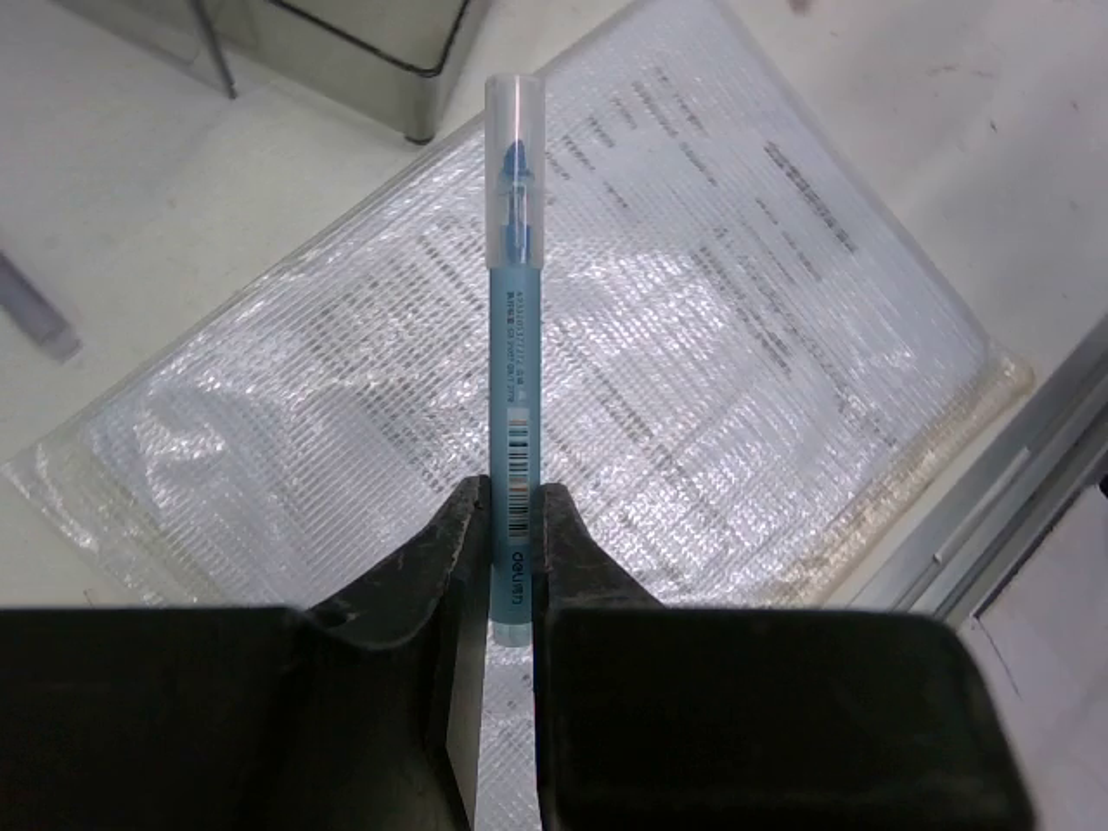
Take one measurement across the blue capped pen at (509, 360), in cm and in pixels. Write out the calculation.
Actual size ≈ 1.0 cm
Edge pixels: (490, 360), (541, 360)
Size in the image = 541 - 490 = 51 px
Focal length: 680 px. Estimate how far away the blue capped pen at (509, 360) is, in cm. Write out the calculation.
Depth = focal length × actual size / size in the image = 680 × 1.0 / 51 = 13.3 cm
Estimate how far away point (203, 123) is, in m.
0.244
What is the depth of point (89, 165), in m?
0.235
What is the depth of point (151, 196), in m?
0.239
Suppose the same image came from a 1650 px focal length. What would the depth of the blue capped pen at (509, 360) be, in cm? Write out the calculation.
Depth = focal length × actual size / size in the image = 1650 × 1.0 / 51 = 32.4 cm
